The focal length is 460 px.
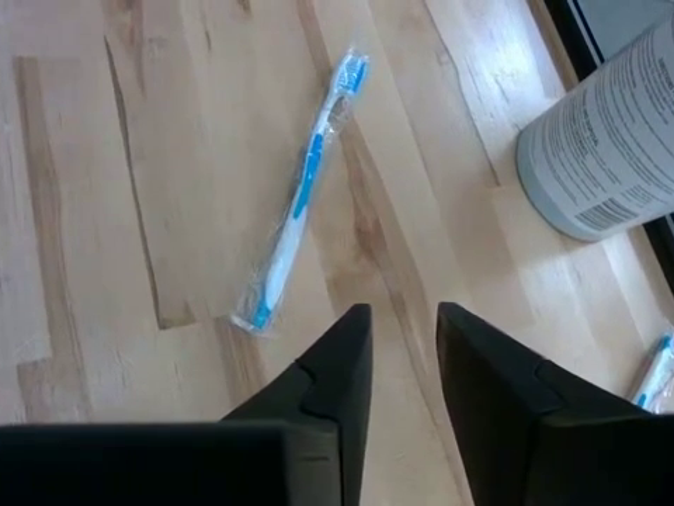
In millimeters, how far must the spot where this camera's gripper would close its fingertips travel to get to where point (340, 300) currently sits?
149

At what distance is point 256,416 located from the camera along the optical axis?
0.060 metres

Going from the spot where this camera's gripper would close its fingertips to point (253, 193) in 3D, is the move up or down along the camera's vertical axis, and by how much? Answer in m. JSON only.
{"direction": "up", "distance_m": 0.051}

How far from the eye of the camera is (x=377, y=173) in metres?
0.288

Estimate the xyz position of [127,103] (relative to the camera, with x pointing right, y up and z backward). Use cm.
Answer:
(-11.3, 8.1, -25.4)

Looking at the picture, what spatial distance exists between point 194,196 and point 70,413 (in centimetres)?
11.6

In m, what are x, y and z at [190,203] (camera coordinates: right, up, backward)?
(-0.077, 0.026, -0.248)

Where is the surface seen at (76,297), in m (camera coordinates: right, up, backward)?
(-0.120, -0.020, -0.219)

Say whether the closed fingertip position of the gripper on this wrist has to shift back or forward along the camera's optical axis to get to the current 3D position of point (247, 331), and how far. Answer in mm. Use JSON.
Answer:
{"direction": "forward", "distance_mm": 128}

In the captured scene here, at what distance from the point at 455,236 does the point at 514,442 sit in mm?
237

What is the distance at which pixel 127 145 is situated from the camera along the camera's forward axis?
0.810ft

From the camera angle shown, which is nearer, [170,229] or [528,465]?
[528,465]

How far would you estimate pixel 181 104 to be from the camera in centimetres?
26.3

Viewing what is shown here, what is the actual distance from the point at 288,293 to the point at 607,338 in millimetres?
224

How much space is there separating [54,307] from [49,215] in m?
0.044

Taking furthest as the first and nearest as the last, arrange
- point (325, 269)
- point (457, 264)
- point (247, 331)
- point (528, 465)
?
point (457, 264) > point (325, 269) > point (247, 331) > point (528, 465)

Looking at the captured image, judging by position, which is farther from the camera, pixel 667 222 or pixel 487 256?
pixel 667 222

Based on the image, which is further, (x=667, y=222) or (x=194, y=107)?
(x=667, y=222)

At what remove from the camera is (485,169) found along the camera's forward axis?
0.317 metres

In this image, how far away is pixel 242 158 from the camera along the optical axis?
0.867 ft

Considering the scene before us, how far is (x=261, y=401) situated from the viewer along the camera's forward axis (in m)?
0.064

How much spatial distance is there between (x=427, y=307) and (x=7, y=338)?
206mm

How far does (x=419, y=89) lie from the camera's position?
0.321 meters

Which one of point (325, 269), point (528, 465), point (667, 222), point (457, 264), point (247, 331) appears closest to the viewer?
point (528, 465)

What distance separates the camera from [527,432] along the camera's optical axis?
2.34 inches

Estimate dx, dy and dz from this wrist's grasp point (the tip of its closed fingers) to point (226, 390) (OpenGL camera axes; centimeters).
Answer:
(-7.1, -4.8, -11.7)

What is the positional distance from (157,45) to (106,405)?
19.7 centimetres
